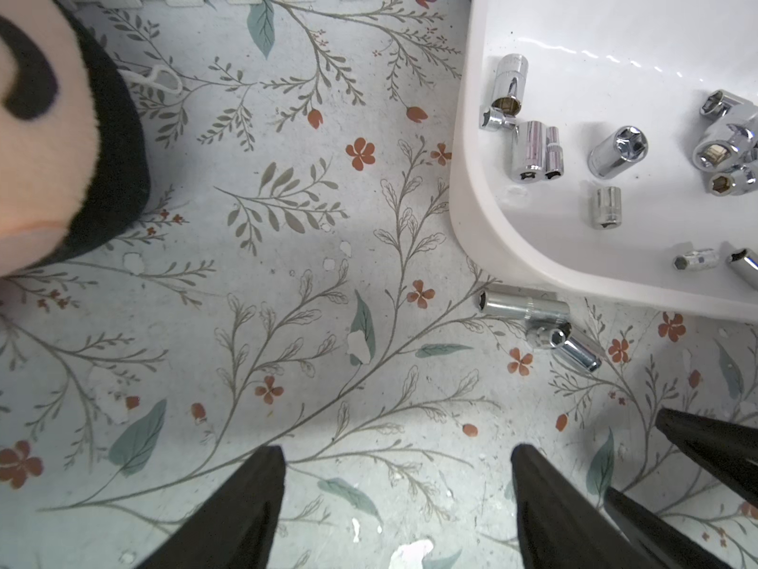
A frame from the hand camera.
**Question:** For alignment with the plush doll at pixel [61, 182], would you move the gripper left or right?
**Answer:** It's left for the plush doll at pixel [61, 182].

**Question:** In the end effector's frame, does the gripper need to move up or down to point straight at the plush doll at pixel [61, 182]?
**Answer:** It's up.

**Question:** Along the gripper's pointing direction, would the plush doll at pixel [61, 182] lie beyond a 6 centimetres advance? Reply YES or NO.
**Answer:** NO.

